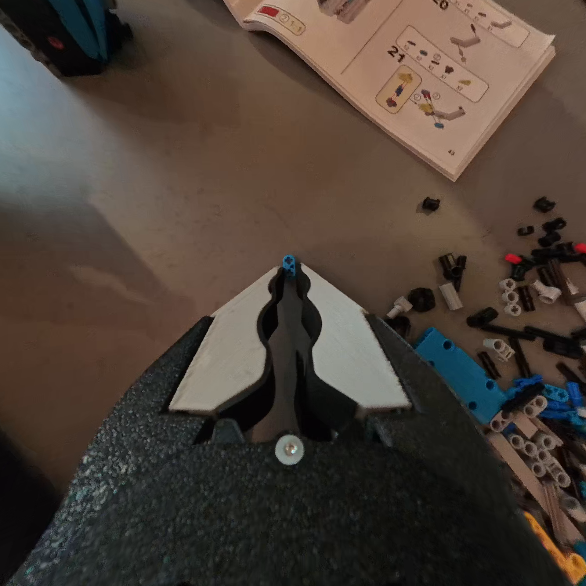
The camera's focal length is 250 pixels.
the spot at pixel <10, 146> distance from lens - 165 millimeters
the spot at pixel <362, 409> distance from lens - 63 millimeters
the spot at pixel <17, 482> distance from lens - 133 millimeters
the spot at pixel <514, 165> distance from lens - 167 millimeters
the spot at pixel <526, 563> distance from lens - 40 millimeters
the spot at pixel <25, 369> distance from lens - 149 millimeters
